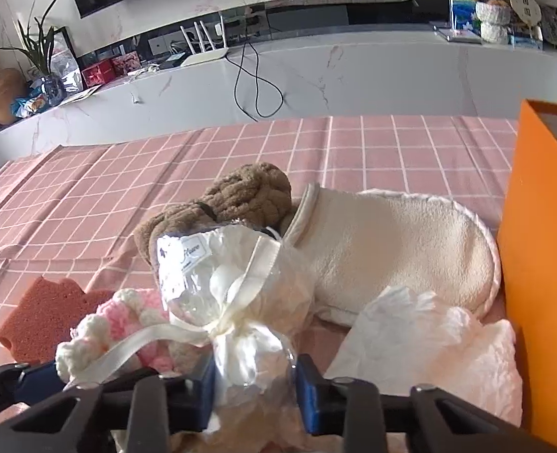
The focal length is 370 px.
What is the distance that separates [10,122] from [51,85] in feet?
1.468

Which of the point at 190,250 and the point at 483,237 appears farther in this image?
the point at 483,237

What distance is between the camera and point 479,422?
6.7 cm

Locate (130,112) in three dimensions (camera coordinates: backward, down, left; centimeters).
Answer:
(-158.5, -54.3, 67.0)

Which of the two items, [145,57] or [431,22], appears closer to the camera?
[431,22]

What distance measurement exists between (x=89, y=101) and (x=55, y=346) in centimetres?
172.1

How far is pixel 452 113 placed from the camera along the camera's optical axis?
130.9 cm

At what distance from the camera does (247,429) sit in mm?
113

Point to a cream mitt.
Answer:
[393,247]

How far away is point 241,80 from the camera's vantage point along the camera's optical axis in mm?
1415

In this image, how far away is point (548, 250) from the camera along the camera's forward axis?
0.470 feet

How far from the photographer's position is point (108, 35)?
1.605 m

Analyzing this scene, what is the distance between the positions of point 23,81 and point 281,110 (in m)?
1.639

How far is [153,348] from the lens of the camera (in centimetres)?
13.5

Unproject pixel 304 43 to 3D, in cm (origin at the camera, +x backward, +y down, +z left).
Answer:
(-132.3, -70.6, -10.5)

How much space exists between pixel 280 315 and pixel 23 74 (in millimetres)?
2469

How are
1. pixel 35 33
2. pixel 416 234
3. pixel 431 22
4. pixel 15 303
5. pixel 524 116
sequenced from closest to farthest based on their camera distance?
pixel 524 116 < pixel 416 234 < pixel 15 303 < pixel 431 22 < pixel 35 33

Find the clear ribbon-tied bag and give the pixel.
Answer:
(233, 277)

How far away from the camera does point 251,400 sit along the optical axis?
11.1 cm
